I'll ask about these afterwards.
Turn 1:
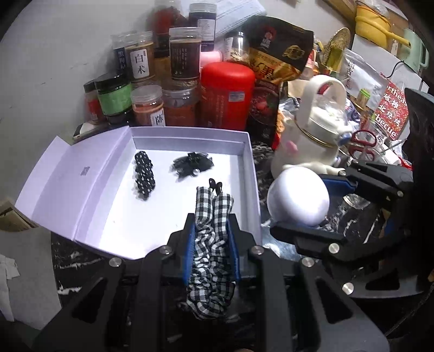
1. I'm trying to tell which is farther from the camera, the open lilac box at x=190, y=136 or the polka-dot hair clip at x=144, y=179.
open lilac box
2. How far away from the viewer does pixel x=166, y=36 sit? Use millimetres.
269
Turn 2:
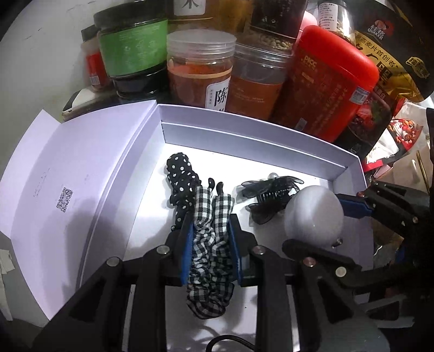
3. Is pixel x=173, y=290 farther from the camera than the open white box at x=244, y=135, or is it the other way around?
open white box at x=244, y=135
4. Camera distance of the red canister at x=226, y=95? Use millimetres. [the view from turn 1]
258
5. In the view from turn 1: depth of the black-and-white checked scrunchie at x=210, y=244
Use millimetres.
101
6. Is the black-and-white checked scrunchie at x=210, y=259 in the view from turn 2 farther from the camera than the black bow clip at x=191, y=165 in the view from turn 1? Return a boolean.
false
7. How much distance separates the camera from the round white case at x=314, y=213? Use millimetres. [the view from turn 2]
95
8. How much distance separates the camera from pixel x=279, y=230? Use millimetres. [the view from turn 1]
102
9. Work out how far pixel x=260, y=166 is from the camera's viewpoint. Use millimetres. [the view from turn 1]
313
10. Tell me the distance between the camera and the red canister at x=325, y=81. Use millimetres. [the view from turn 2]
112
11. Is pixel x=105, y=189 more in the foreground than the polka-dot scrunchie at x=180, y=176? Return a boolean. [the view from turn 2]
true
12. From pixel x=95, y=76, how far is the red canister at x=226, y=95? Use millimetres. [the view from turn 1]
334
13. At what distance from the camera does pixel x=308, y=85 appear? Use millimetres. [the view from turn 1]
157
